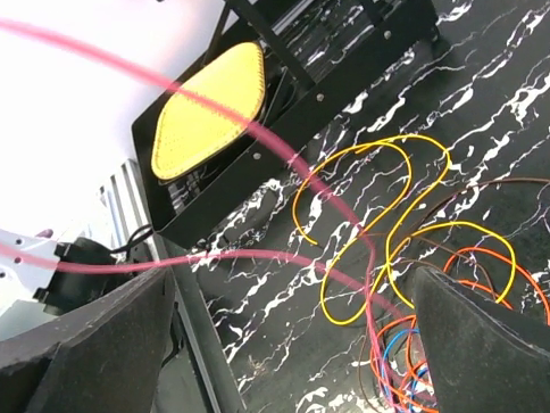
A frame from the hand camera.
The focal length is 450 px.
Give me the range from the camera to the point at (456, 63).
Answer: It's roughly 18.3 inches from the lens.
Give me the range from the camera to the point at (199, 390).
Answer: It's roughly 18.6 inches from the lens.
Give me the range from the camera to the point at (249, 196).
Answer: It's roughly 21.0 inches from the lens.
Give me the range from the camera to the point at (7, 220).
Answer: It's roughly 31.0 inches from the lens.
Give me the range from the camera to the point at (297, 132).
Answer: It's roughly 19.7 inches from the lens.
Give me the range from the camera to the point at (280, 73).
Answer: It's roughly 25.1 inches from the lens.
